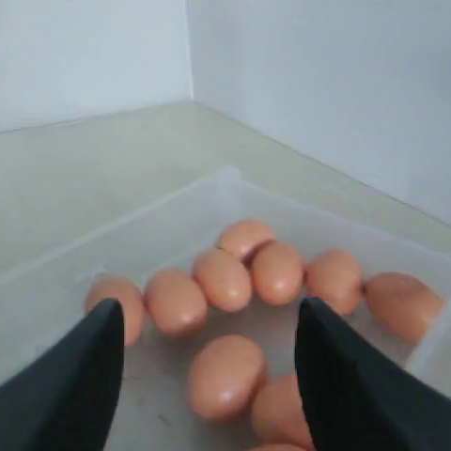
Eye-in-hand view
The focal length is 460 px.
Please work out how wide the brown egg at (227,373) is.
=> Around 0.043m across.
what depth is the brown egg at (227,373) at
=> Estimated at 0.268m.
